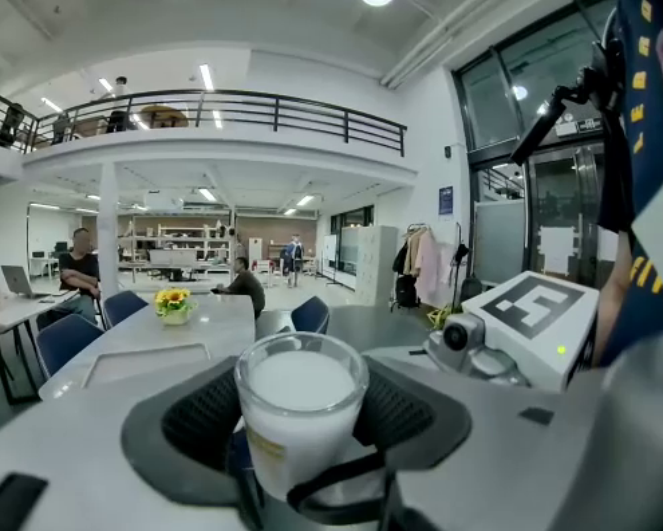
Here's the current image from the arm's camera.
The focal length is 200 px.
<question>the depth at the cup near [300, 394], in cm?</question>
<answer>7.2 cm, roughly.</answer>
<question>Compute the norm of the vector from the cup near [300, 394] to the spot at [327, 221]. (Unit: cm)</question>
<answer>Roughly 624.1 cm.</answer>
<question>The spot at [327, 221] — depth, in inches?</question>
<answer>It's about 242.2 in away.</answer>
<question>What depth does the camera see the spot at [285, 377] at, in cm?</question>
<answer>That's 7.7 cm.</answer>
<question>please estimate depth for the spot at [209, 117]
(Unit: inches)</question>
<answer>The depth is 97.3 in.</answer>
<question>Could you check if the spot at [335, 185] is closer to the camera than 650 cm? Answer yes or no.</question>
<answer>yes</answer>
